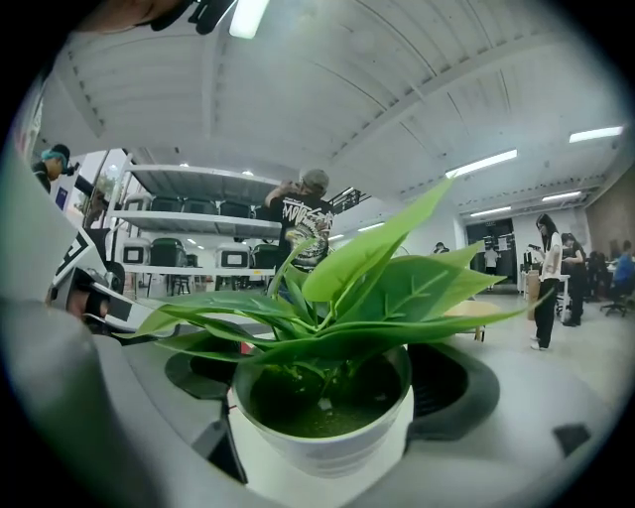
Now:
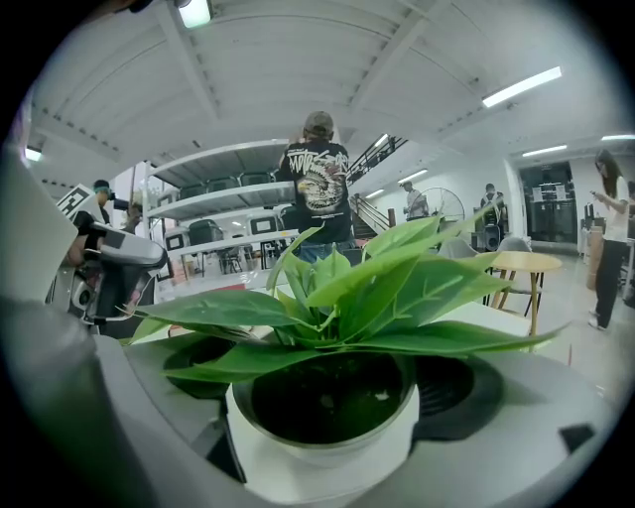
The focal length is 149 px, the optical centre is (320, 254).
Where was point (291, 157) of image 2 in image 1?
[286, 204]
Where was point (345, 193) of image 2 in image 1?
[326, 248]
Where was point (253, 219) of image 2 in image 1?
[225, 251]
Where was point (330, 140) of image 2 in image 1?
[322, 197]
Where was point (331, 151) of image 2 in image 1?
[323, 209]
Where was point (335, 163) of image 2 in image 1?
[324, 220]
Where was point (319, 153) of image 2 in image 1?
[313, 209]
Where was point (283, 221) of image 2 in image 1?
[255, 258]
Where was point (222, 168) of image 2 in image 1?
[204, 189]
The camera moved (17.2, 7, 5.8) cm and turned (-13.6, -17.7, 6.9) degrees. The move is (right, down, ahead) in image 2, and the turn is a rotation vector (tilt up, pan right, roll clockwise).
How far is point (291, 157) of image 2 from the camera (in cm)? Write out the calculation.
Same point in image 1: (286, 204)
Lens distortion: too large to triangulate
Depth by eye ≈ 78.0 cm
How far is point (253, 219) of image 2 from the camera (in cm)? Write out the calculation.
Same point in image 1: (225, 251)
Lens distortion: too large to triangulate
Depth by eye ≈ 133.9 cm
